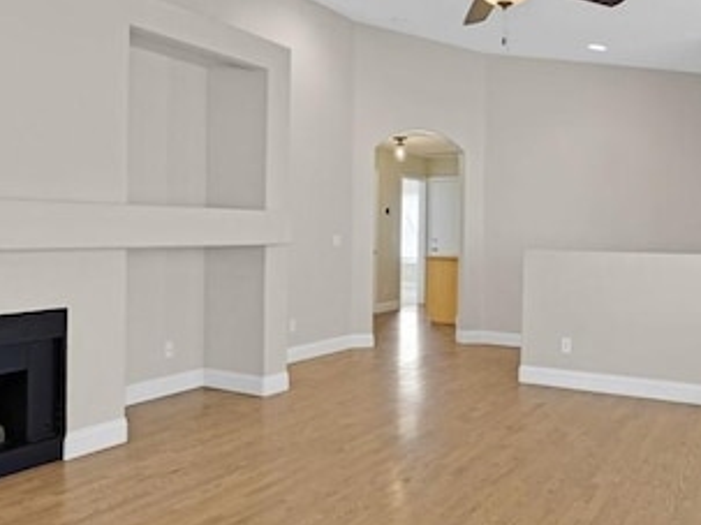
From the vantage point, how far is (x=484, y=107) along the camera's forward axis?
917 cm

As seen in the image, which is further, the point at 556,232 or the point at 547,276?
the point at 556,232

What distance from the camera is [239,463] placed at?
454cm

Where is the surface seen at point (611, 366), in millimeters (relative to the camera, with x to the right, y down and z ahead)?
(2122, 840, 6544)

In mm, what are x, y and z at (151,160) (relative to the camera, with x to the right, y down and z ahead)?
(-1435, -742, 5958)

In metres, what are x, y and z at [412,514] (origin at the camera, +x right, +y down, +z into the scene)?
(0.29, 1.15, 3.77)

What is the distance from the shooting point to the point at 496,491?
4.11 metres

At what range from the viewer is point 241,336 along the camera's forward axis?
6338 mm

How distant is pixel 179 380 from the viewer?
249 inches

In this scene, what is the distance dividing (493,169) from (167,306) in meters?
4.47

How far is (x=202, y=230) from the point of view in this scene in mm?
5427

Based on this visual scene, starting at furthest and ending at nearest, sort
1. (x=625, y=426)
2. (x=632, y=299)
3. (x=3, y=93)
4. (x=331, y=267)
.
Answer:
(x=331, y=267) → (x=632, y=299) → (x=625, y=426) → (x=3, y=93)

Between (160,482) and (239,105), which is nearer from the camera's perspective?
(160,482)

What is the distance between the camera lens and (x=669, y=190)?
8.64m

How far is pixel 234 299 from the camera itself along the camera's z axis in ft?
20.8

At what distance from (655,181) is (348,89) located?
3490 mm

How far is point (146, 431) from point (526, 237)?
17.2 ft

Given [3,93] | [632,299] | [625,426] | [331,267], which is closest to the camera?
[3,93]

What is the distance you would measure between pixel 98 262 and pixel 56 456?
107cm

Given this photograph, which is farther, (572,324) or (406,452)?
(572,324)

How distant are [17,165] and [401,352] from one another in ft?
16.4

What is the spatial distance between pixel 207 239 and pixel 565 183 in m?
4.89

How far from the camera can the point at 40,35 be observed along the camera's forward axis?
4259 mm
